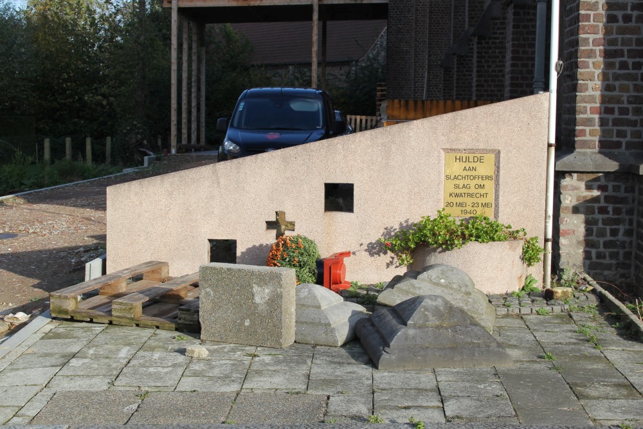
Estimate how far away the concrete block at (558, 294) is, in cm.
785.5
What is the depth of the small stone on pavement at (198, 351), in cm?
603.9
